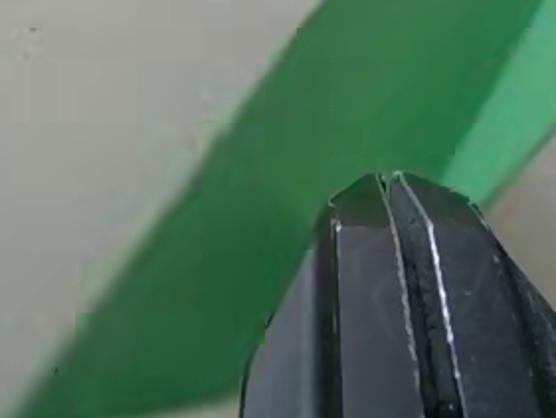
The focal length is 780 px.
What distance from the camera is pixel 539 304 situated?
0.229 feet

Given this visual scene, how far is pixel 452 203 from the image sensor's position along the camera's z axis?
7.9cm

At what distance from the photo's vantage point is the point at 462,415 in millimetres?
60

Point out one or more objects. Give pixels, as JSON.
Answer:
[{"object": "strip", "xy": [369, 76]}]

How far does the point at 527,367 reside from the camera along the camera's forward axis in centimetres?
6.3

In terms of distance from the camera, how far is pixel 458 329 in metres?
0.065

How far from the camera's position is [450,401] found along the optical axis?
6.1cm

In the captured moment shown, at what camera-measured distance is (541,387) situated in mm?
62

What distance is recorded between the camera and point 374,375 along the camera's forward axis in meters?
0.063
